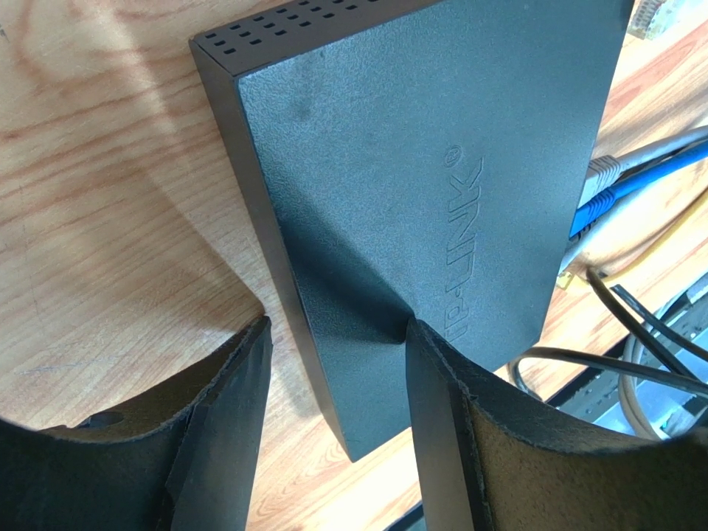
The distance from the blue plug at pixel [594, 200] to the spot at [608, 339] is 9 in.
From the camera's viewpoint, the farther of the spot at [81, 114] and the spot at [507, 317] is the spot at [507, 317].
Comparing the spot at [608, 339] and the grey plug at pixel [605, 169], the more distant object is the spot at [608, 339].
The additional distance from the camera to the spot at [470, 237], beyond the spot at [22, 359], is 1 in.
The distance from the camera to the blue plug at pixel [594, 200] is 7 in.
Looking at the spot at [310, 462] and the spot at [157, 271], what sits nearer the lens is the spot at [157, 271].
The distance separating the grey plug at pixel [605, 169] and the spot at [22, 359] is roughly 8 in.
